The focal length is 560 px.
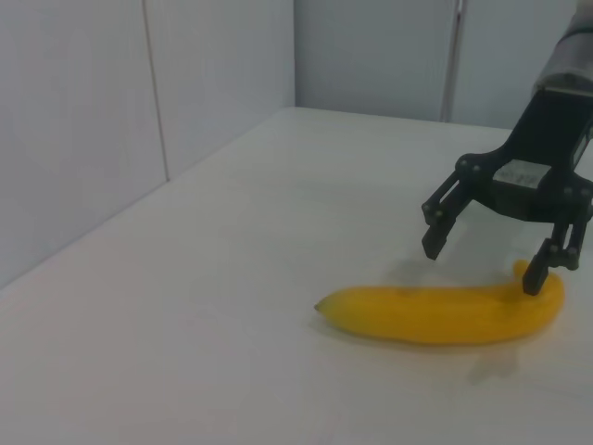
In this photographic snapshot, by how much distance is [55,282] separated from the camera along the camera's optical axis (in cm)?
48.0

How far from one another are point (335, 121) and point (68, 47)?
0.453m

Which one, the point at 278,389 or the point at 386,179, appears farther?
the point at 386,179

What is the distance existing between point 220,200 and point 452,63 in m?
0.430

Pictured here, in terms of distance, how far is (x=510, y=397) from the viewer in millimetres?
356

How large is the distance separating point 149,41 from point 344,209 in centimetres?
26.1

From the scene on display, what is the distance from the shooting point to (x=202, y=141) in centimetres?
70.7

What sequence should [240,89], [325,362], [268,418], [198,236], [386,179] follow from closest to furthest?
[268,418]
[325,362]
[198,236]
[386,179]
[240,89]

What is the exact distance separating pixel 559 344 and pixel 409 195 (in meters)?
0.257

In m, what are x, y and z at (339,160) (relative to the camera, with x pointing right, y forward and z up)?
(0.063, 0.715, 0.082)

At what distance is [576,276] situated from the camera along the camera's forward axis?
47.5cm

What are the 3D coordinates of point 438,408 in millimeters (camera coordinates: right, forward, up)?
(91, 349, -112)

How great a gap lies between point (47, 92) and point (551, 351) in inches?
17.12

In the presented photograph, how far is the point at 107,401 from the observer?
1.176 feet

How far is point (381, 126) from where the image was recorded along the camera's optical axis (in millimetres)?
832

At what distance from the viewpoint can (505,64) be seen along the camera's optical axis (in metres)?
0.798

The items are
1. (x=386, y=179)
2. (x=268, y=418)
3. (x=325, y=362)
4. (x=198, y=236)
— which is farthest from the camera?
(x=386, y=179)

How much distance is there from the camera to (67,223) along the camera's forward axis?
1.721ft

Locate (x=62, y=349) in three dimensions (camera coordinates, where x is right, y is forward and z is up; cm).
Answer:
(-16.1, 40.4, -8.9)

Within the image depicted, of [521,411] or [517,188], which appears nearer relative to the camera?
[521,411]

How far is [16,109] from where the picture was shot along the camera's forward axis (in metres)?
0.446

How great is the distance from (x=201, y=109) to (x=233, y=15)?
0.130 meters
